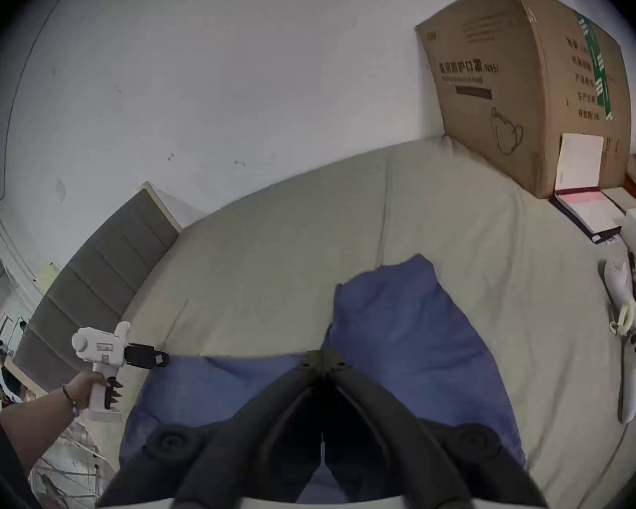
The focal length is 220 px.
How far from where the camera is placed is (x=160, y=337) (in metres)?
0.446

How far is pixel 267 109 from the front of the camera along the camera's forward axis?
77.1 cm

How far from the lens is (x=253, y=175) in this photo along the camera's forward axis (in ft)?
3.191

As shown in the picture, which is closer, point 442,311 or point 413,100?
point 442,311

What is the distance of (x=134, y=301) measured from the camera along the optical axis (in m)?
0.725

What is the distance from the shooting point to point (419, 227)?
390 millimetres

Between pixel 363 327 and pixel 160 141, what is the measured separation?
48.63 inches

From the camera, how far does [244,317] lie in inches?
15.29

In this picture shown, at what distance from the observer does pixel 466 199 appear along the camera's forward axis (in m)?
0.396

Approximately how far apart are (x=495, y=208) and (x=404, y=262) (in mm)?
244

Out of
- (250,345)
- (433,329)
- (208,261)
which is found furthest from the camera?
(208,261)

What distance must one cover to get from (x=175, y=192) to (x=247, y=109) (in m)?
0.626

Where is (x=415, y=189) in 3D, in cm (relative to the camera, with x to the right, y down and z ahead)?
(24.2, -16.3, 49.5)

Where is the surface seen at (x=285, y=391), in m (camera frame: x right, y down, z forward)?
(-0.013, 0.052, 0.072)

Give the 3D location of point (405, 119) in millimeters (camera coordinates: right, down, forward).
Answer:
(360, -565, 753)

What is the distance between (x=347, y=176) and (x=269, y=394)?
0.723 metres

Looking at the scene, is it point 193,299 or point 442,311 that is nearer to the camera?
point 442,311

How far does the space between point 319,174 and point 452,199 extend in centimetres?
54.3

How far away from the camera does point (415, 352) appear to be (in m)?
0.229

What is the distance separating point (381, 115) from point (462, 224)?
655mm

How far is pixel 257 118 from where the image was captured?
0.795m

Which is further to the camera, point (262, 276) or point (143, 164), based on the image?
point (143, 164)

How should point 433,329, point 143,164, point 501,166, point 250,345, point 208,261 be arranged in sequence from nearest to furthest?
point 433,329 → point 250,345 → point 501,166 → point 208,261 → point 143,164
